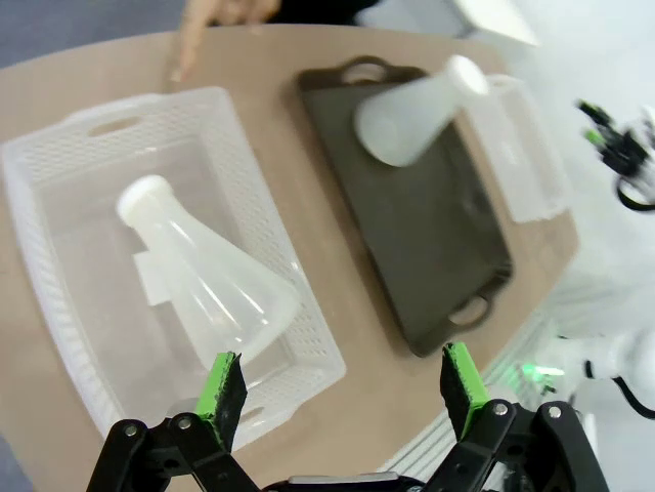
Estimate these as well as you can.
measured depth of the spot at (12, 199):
20.4 centimetres.
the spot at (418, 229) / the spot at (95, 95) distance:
44.3 centimetres.
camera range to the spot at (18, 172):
22.5 centimetres.
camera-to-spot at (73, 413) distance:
25.7 centimetres.
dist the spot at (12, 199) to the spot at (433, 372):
51.5 centimetres.
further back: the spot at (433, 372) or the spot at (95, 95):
The spot at (433, 372).
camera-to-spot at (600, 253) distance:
143.5 centimetres.
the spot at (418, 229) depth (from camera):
51.1 centimetres.
